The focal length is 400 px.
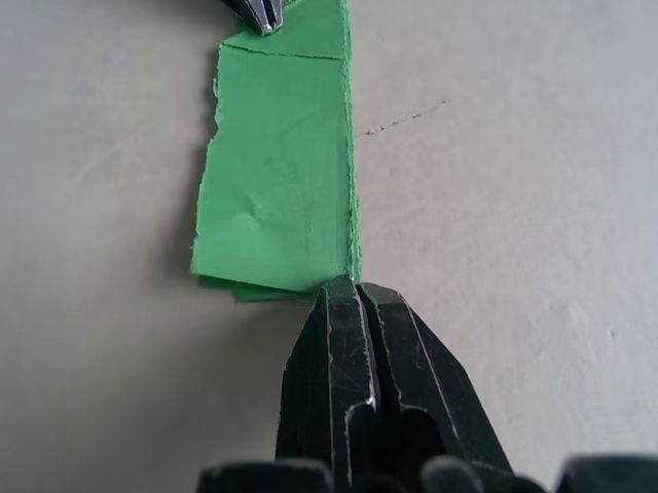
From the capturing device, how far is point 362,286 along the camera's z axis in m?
0.098

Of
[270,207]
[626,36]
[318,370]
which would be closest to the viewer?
[318,370]

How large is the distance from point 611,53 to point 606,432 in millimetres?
125

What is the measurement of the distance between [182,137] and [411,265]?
7.6cm

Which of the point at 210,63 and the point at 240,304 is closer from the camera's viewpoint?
the point at 240,304

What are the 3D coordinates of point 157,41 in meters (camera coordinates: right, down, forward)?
(-0.054, -0.064, 0.126)

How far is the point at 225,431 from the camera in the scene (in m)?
0.095

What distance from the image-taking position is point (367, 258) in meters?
0.111

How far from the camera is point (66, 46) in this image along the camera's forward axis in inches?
4.81

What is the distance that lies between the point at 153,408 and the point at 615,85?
6.84 inches

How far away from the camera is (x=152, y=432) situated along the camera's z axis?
0.094 m

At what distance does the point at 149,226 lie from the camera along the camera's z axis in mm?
109

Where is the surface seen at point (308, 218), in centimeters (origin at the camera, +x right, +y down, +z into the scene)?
(-0.6, -0.7, 11.1)

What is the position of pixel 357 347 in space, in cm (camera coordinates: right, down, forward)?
(0.5, 1.7, 6.6)

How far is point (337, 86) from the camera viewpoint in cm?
12.6

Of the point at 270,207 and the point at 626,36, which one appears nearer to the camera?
the point at 270,207

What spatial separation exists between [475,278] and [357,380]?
65 millimetres

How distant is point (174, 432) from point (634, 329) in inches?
4.91

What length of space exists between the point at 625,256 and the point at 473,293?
4.9cm

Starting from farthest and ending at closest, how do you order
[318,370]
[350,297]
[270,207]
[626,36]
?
[626,36]
[270,207]
[350,297]
[318,370]

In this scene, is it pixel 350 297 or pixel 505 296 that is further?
pixel 505 296

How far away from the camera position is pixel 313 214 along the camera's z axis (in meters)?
0.112

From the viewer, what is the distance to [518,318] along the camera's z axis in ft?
0.360
